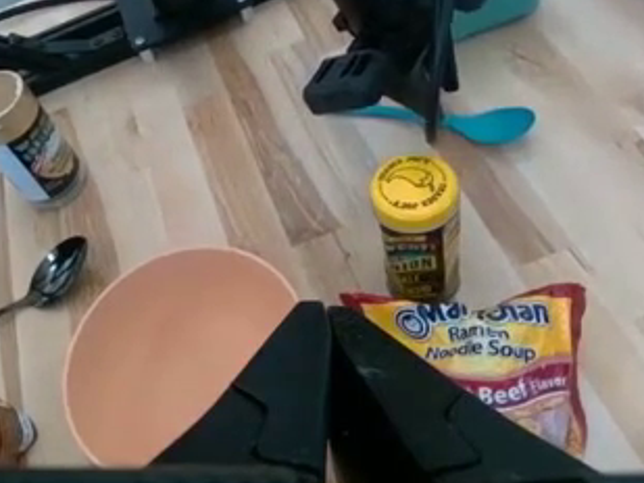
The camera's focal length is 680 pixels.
Q1. Checking: how far is point (592, 361) from my camera right now in mm? A rough figure will do. Use a full sentence.
A1. The distance from the camera to point (592, 361) is 425 mm.

Q2. distance camera point (51, 227)
Report lengths in mm. A rough figure will do. Use a full sentence.
A2. The z-distance from the camera to point (51, 227) is 556 mm.

Q3. Find a spoon. Give the pixel, then the depth in mm. If something is missing from the image, reply "N/A".
A3. (484, 121), 534 mm

Q4. distance camera the yellow-lidded spice jar
Report lengths in mm. A rough figure will do. Use a full sentence. If something is missing from the image, reply "N/A".
A4. From the lens, the yellow-lidded spice jar is about 374 mm away.

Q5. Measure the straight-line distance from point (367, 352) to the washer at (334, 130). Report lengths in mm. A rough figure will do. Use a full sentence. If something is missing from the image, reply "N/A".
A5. N/A

